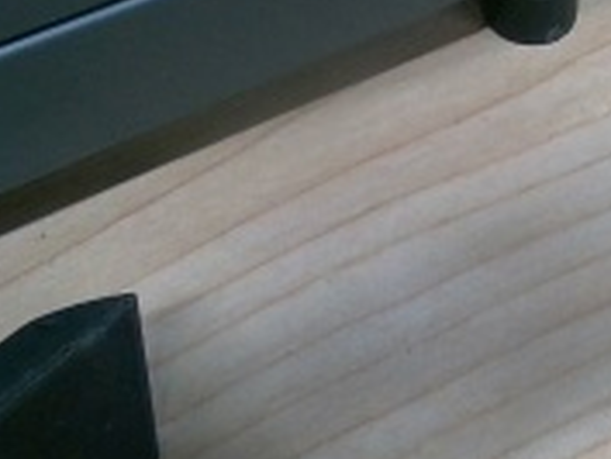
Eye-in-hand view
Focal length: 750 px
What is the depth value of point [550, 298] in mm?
111 mm

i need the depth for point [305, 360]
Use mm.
114 mm

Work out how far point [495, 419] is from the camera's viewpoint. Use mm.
103 mm

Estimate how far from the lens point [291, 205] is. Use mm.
129 mm

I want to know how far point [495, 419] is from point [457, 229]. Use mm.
32 mm

